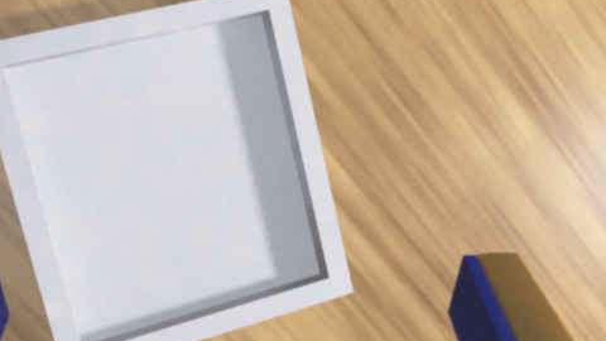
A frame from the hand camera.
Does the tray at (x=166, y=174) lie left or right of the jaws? left
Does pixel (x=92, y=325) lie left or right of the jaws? left
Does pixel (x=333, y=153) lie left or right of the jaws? right
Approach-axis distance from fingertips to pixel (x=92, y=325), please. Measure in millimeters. around 68 mm
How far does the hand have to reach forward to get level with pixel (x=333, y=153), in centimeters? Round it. around 12 cm
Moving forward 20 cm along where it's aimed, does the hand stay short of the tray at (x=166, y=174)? no
